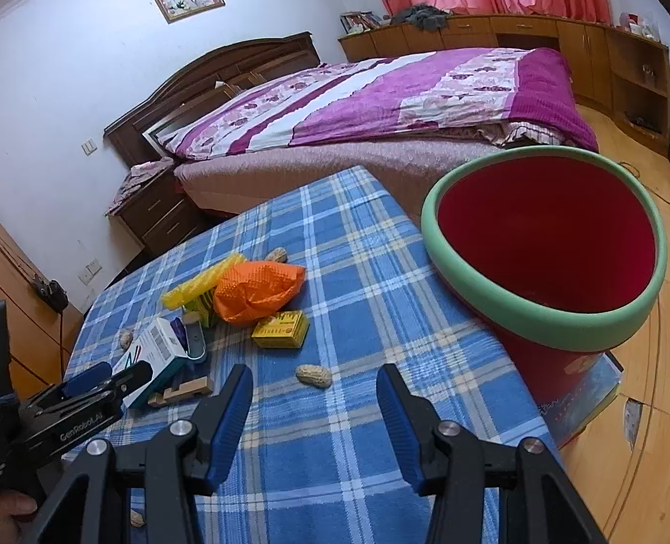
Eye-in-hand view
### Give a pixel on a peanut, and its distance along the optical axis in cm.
(313, 376), 20.3 cm

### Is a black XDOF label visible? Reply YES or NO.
NO

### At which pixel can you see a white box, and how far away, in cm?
(150, 351), 23.4 cm

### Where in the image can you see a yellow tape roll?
No yellow tape roll in this image

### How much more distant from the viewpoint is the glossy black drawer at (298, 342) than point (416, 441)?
Can't see any glossy black drawer

